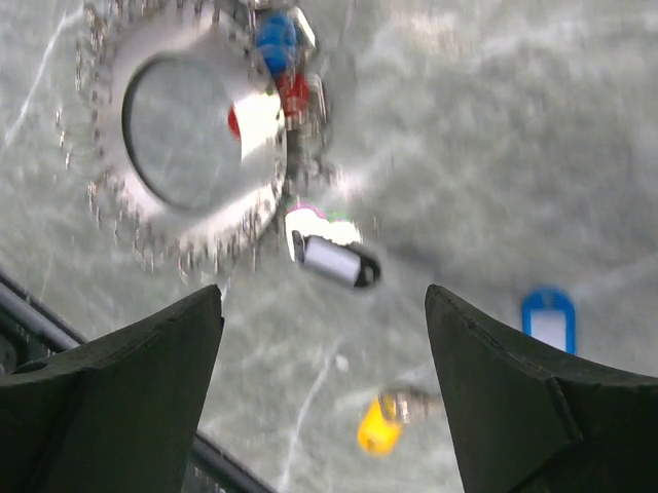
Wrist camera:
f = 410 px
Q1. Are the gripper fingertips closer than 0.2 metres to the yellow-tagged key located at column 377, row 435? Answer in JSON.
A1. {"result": true}

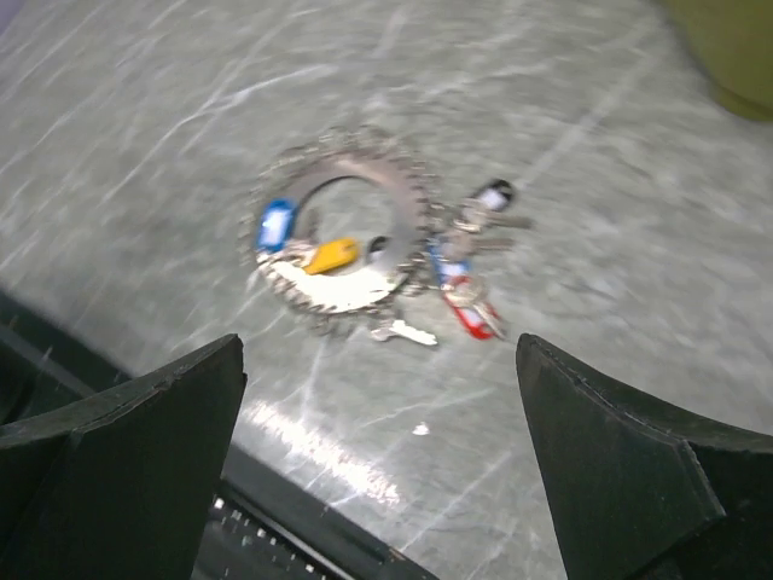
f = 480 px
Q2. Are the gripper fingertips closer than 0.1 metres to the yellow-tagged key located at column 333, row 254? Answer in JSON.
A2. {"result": false}

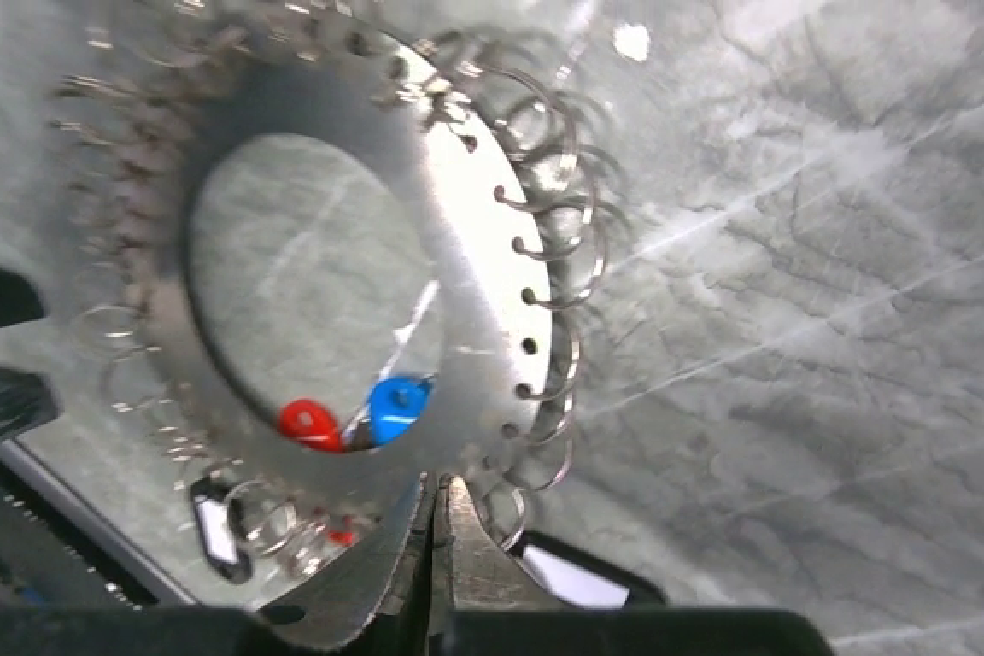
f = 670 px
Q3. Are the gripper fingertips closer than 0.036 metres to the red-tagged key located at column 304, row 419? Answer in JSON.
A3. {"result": false}

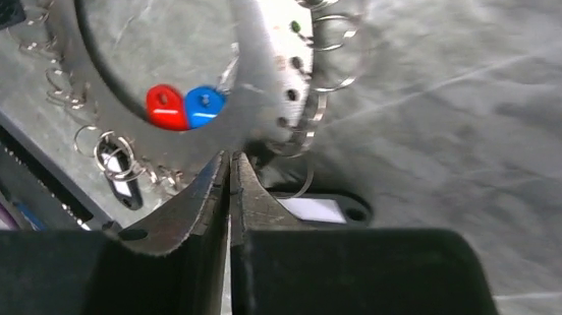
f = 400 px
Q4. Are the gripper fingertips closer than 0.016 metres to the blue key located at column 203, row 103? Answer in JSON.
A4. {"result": false}

